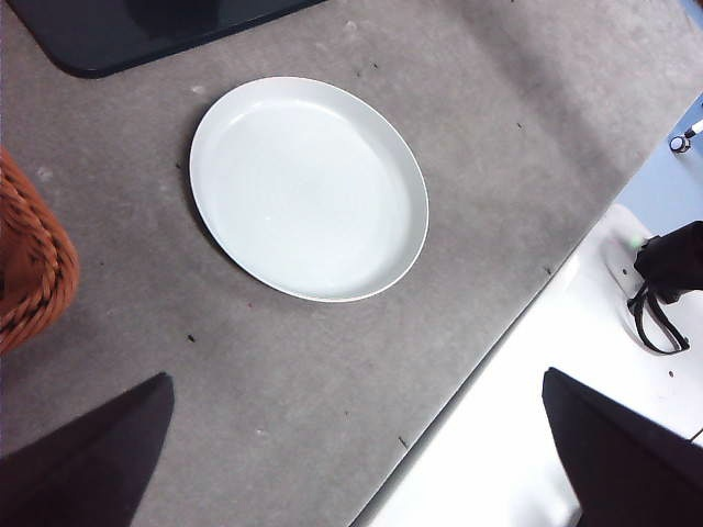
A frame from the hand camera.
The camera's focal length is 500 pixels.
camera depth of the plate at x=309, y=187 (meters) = 0.39
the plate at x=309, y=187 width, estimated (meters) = 0.19
